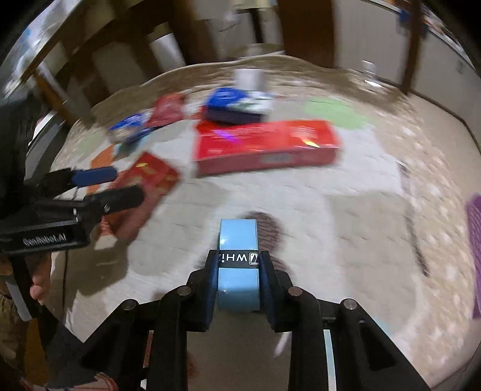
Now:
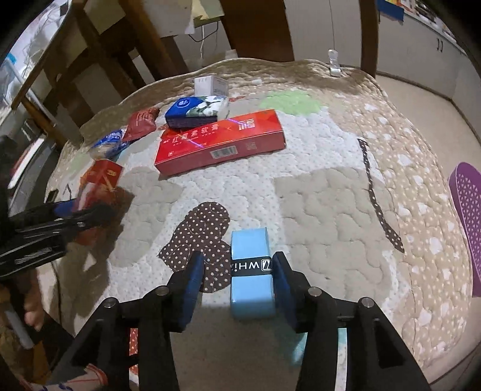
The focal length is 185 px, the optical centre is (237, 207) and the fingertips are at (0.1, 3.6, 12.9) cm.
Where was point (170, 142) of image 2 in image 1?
[212, 136]
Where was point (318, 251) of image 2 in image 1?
[366, 273]
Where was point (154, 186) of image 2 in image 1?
[188, 184]
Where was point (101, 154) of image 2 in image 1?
[121, 139]
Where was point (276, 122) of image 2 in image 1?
[330, 135]
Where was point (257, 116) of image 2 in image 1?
[308, 124]
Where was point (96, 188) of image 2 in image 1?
[124, 180]
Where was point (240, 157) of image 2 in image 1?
[288, 165]
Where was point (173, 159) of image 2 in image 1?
[219, 158]
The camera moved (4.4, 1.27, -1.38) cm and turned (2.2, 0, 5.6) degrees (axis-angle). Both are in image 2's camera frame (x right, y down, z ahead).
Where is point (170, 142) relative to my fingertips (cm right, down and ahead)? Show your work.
Match in image 1: (212, 136)
Lens distortion: too large to triangulate
Depth by eye ≈ 19.0 cm
Right of the camera ≈ -7.5 cm
Down from the camera ≈ -7.4 cm
Offset = (right, down, depth) - fingertips = (-7.5, -7.4, 19.0) - (0.1, 3.6, 12.9) = (-7.6, -11.0, 6.1) cm
Between the fingers? no
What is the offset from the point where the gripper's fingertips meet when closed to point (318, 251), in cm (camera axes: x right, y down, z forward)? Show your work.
Match in image 1: (366, 273)
Lens distortion: too large to triangulate
Depth by eye ≈ 12.1 cm
Right of the camera ≈ 5.8 cm
Down from the camera ≈ 3.2 cm
Offset = (right, down, depth) - fingertips = (5.8, 3.2, 12.1) - (0.1, 3.6, 12.9) = (5.7, -0.4, -0.8) cm
Between the fingers? no
